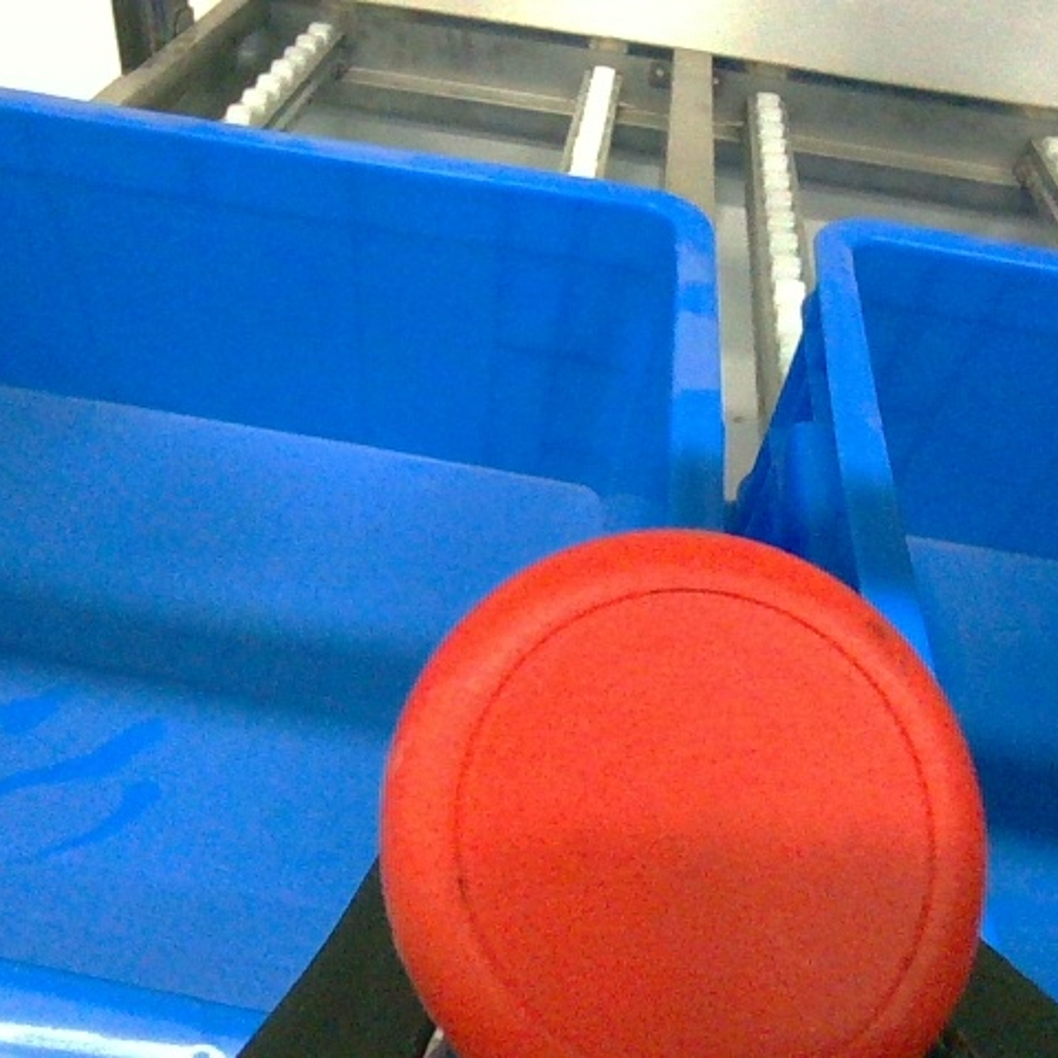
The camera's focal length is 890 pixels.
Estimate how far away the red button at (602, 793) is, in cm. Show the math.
Physical size ≈ 4.4 cm
Edge pixels: (382, 793), (979, 793)
Size in the image = 979 − 382 = 597 px
Distance = focal length × physical size / size in the image = 890 × 4.4 / 597 = 6.6 cm
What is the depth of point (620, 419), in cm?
40.4
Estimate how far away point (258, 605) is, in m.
0.39
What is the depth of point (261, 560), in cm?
40.6
